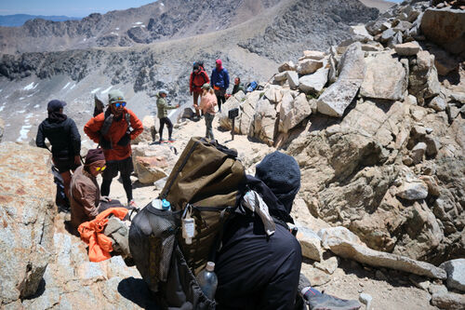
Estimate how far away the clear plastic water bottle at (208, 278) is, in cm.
177.5
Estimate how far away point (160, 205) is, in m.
1.762
